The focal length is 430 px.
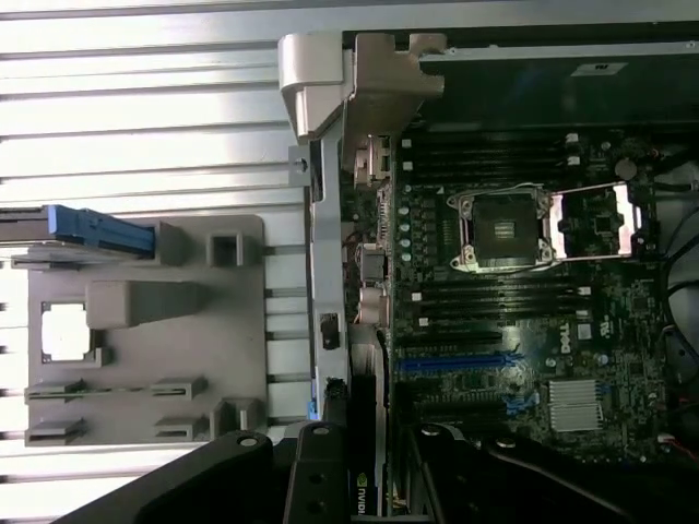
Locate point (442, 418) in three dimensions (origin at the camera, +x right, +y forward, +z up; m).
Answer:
(0.084, 0.382, -0.135)

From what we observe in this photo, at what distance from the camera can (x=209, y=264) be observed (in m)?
0.364

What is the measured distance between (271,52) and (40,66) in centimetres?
22.7

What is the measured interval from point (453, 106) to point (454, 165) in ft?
0.223

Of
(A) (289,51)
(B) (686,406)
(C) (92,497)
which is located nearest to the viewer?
(A) (289,51)

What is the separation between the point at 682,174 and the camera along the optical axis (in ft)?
1.348

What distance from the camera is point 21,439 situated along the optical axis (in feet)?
1.316

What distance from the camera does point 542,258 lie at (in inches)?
15.07

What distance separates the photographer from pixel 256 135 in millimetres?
411

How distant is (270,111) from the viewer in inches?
16.20

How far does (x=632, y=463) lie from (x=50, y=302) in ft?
1.791

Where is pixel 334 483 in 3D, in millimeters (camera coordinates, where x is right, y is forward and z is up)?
(-3, 82, -41)

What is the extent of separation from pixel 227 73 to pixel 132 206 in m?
0.158

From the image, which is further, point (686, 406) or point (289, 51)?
point (686, 406)

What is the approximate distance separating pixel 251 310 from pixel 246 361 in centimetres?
4.8

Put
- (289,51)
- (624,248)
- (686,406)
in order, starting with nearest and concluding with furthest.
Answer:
(289,51) < (624,248) < (686,406)

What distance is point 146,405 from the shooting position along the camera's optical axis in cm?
39.2

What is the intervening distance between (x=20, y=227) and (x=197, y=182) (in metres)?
0.177

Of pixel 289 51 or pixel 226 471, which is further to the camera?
pixel 289 51

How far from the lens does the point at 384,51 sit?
0.385 ft

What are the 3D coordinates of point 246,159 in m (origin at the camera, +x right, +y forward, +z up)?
(-0.098, 0.411, 0.102)

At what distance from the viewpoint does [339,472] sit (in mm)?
86

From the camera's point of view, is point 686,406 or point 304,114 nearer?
point 304,114
